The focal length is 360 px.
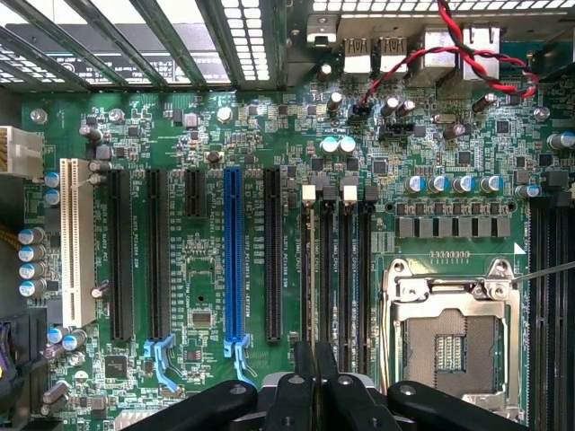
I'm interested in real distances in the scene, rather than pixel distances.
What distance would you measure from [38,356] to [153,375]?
6.0cm

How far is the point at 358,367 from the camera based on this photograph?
0.19m

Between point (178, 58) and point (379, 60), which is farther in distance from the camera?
point (379, 60)

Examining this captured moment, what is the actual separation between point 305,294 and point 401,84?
0.12m

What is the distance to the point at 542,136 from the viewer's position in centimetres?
19.0

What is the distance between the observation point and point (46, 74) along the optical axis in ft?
0.55

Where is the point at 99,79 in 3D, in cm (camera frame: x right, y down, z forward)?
(-10.1, -7.5, 18.8)

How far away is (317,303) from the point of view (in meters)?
0.19

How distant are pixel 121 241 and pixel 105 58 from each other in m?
0.10

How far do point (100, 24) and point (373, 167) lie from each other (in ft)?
0.45

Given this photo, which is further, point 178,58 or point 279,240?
point 279,240

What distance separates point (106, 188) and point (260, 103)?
0.307ft

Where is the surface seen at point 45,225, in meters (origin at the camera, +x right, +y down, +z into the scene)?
(-0.130, 0.003, 0.188)

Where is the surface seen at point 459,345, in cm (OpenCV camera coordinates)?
(9.4, 6.8, 19.0)

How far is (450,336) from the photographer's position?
0.19 m

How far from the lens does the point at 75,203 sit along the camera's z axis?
176 millimetres

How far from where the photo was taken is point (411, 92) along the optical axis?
190mm

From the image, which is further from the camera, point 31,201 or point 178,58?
point 31,201

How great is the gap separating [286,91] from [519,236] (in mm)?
150

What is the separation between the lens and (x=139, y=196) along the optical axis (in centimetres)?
19.1

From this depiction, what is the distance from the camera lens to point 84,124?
0.19m
